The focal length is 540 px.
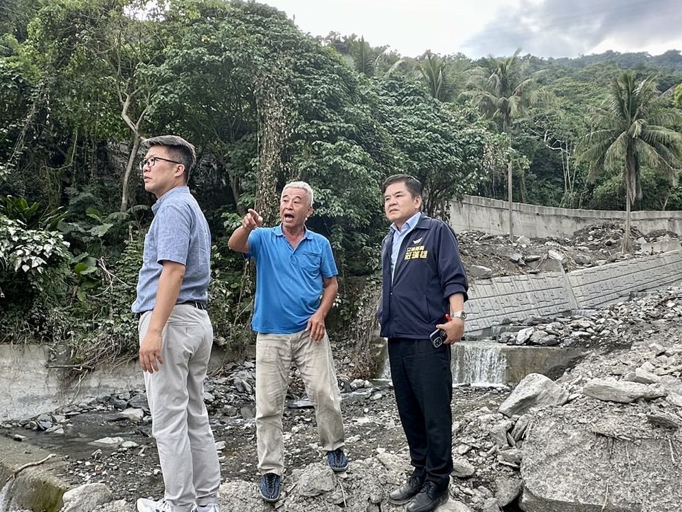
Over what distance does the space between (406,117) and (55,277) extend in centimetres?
1169

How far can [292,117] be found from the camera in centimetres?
1256

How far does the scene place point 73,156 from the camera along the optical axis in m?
13.4

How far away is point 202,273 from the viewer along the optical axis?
2723 mm

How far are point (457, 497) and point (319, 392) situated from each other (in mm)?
1071

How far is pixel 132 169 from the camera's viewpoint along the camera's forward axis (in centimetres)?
1322

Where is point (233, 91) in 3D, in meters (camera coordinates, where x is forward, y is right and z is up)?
(13.09, -2.59, 3.91)

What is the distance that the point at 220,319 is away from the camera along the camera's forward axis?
33.8ft

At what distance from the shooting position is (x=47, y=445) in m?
6.61

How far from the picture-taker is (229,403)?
8.46m

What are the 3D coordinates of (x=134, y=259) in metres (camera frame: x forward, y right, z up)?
(10.20, -3.95, -0.07)

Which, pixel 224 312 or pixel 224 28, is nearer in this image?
pixel 224 312

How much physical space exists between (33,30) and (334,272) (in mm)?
13050

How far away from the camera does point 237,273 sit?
471 inches

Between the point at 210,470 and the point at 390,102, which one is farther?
the point at 390,102

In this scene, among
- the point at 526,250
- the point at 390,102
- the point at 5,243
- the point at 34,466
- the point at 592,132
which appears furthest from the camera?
the point at 592,132

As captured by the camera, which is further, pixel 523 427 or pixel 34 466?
pixel 34 466

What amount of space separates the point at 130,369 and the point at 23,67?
880 cm

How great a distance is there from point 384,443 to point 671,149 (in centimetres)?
2873

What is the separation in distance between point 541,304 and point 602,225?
2014 centimetres

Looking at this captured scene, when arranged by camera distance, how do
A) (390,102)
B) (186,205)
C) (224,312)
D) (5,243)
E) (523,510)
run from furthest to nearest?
(390,102) → (224,312) → (5,243) → (523,510) → (186,205)

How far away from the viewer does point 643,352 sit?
737 centimetres

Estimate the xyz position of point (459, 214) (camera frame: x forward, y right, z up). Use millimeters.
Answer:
(27675, 5919, 2043)
